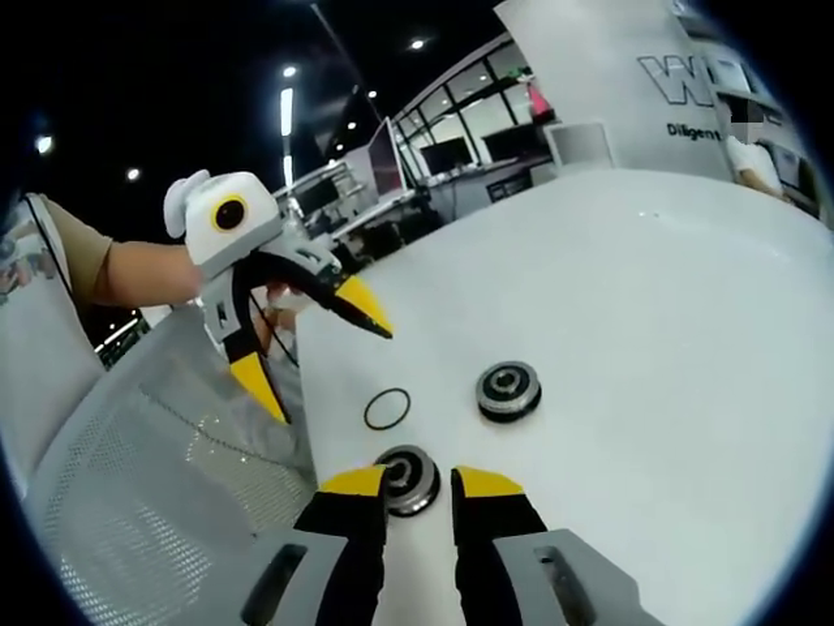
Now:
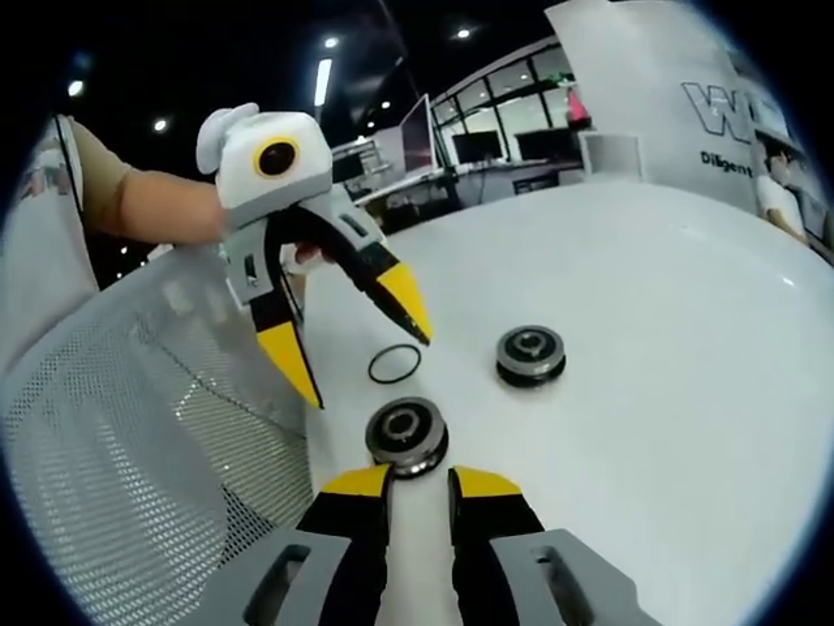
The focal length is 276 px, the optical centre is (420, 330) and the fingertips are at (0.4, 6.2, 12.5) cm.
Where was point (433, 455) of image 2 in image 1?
[428, 494]
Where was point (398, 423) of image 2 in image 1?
[394, 471]
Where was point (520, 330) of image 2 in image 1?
[496, 368]
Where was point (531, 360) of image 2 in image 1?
[508, 398]
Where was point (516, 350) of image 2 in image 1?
[493, 390]
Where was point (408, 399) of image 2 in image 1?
[401, 448]
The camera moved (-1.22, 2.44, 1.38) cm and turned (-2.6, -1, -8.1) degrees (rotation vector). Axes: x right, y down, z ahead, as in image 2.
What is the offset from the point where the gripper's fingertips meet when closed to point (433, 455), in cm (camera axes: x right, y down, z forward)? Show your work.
In image 1: (428, 494)
Lens distortion: too large to triangulate
Depth by eye ≈ 12.1 cm
Right of the camera ≈ 0.6 cm
Down from the camera ≈ 5.9 cm
Offset = (right, down, depth) - fingertips = (0.6, 5.9, 12.1) - (0.4, 6.2, 12.5) = (0.2, -0.3, -0.4) cm
Is that point where the fingertips would close? yes
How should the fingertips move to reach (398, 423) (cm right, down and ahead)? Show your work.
In image 1: (394, 471)
Lens distortion: too large to triangulate
Depth by eye ≈ 13.2 cm
Right of the camera ≈ -1.1 cm
Down from the camera ≈ 4.6 cm
Offset = (right, down, depth) - fingertips = (-1.1, 4.6, 13.2) - (0.4, 6.2, 12.5) = (-1.5, -1.6, 0.7) cm
Is that point where the fingertips would close? maybe
